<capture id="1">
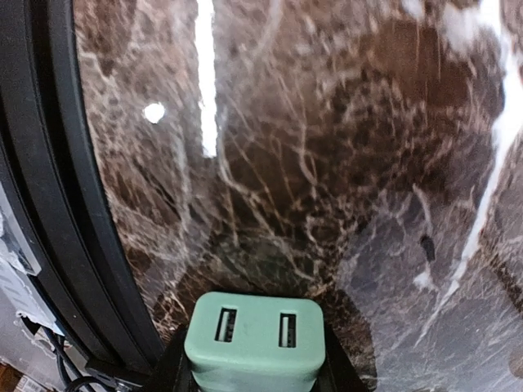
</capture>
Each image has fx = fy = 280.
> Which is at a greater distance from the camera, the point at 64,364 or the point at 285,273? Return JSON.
{"result": "point at 64,364"}
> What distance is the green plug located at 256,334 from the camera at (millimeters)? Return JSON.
{"result_mm": 72}
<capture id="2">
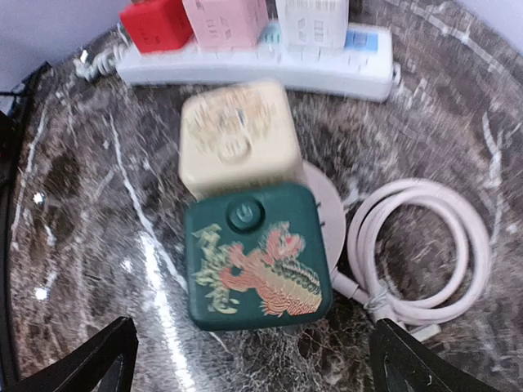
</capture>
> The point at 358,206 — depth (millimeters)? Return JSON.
{"result_mm": 192}
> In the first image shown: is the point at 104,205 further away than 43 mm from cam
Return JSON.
{"result": true}
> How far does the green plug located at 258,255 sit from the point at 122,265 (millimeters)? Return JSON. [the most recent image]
{"result_mm": 159}
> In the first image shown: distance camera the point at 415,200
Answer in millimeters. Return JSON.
{"result_mm": 64}
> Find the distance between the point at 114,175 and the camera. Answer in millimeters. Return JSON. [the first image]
{"result_mm": 73}
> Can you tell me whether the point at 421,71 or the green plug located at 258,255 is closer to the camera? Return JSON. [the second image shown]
{"result": "green plug located at 258,255"}
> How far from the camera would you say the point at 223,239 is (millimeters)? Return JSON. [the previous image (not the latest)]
{"result_mm": 79}
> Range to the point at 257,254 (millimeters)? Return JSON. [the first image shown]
{"result_mm": 80}
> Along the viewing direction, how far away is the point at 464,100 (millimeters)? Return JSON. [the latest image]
{"result_mm": 207}
